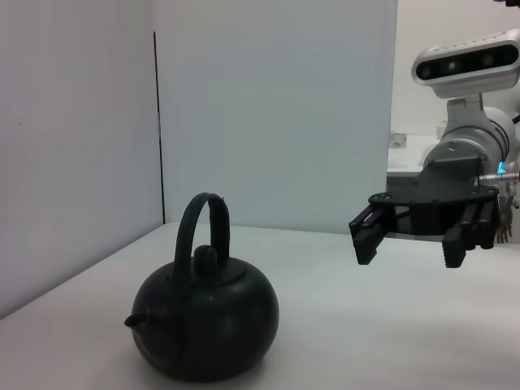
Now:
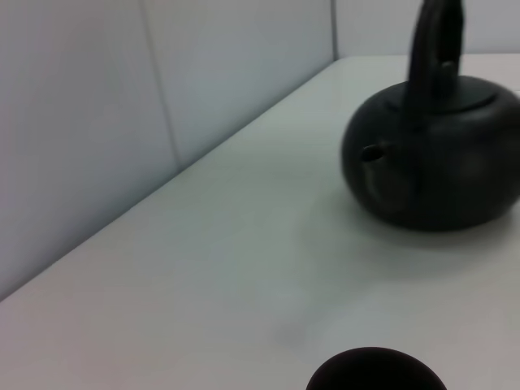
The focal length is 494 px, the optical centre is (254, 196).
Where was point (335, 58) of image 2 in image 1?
[164, 222]
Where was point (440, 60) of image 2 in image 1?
[211, 245]
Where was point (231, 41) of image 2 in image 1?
[58, 206]
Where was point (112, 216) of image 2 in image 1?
out of view
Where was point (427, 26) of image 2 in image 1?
[190, 224]
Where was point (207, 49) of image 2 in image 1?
[32, 212]
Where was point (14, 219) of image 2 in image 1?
out of view
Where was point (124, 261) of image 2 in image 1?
out of view
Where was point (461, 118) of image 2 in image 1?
[216, 290]
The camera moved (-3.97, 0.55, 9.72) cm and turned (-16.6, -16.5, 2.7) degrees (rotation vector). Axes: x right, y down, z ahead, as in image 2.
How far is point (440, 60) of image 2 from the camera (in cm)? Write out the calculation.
In image 1: (211, 245)
Lens distortion: small
With the camera's turn undone = (211, 245) rotated by (16.6, 16.5, -2.7) degrees = (355, 98)
Parallax in x = 355 - 440 = -85 px
Pixels from centre = 355 - 254 = 101 px
Depth = (focal length · move right - pixels from centre · move ahead) / parallax = (494 · (-3.97) - 101 · 9.72) / (-85) = (-1961.18 - 981.72) / (-85) = -2942.9 / (-85) = 34.6 cm
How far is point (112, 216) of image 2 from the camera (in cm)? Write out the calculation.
In image 1: out of view, so can't triangulate
Depth ≈ 46.0 cm
